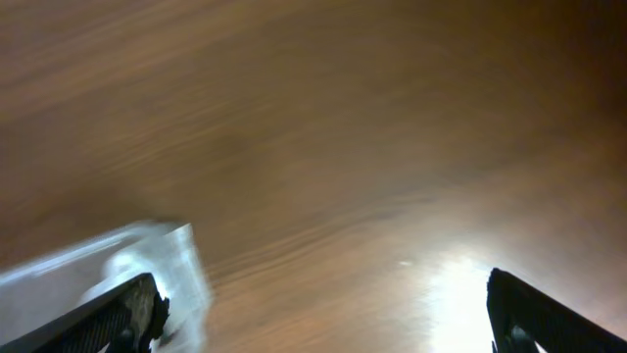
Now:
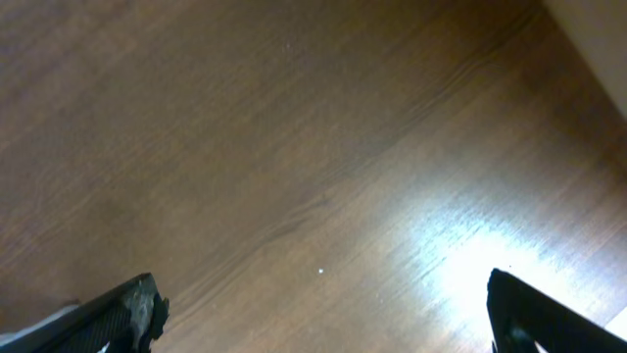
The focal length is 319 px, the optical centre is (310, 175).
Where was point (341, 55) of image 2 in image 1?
[484, 69]
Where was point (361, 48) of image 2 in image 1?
[504, 69]
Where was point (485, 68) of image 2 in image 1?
[614, 121]
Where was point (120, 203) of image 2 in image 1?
[243, 142]
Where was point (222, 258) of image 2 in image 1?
[320, 223]
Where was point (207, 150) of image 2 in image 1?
[337, 118]
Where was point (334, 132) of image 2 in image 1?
[457, 138]
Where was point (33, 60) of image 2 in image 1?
out of view
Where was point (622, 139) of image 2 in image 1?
out of view
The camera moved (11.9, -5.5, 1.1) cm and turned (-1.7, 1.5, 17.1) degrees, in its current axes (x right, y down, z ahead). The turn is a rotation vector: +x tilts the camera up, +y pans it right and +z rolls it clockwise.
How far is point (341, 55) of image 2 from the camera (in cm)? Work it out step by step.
Same point in image 1: (484, 69)
Lens distortion: small
Corrected for the turn = (484, 69) rotated by (1.7, -1.5, -17.1) degrees = (436, 14)
Shift in x = 436 - 341 = 95 px
Pixels from centre = 436 - 310 = 126 px
Depth = (focal length * move right - pixels from centre * move ahead) / shift = (319 * 11.9 - 126 * 1.1) / 95 = (3796.1 - 138.6) / 95 = 3657.5 / 95 = 38.5 cm
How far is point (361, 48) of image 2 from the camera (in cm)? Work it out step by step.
Same point in image 1: (504, 69)
Lens distortion: small
Corrected for the turn = (504, 69) rotated by (1.7, -1.5, -17.1) degrees = (454, 9)
Shift in x = 454 - 361 = 93 px
Pixels from centre = 454 - 310 = 144 px
Depth = (focal length * move right - pixels from centre * move ahead) / shift = (319 * 11.9 - 144 * 1.1) / 93 = (3796.1 - 158.4) / 93 = 3637.7 / 93 = 39.1 cm
